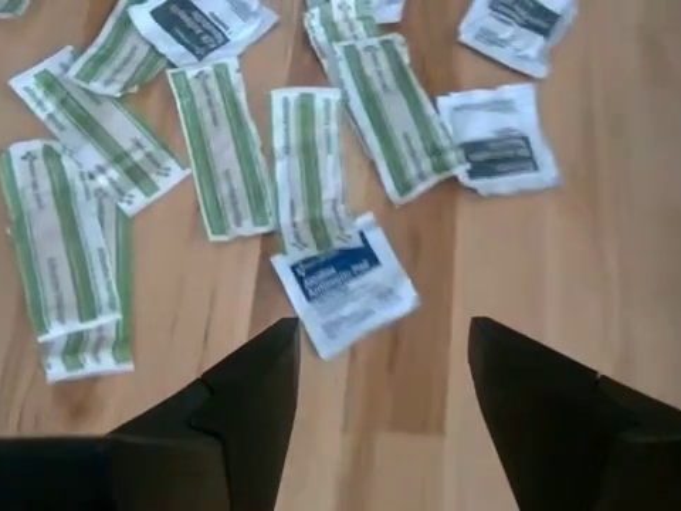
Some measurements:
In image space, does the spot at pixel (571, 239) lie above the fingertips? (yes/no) Yes.
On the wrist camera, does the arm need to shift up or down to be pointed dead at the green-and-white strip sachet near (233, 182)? Move up in the image.
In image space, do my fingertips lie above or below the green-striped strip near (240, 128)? In the image, the fingertips are below the green-striped strip near (240, 128).
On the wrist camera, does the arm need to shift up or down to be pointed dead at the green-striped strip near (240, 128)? Move up in the image.
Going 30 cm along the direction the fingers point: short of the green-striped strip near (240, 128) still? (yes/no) no
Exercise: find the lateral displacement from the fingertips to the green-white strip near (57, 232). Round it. For the green-white strip near (57, 232): 14 cm left.
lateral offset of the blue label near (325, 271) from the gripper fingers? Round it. Approximately 2 cm left.
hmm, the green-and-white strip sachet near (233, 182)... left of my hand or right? left
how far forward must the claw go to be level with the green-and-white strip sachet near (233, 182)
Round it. Around 11 cm forward.
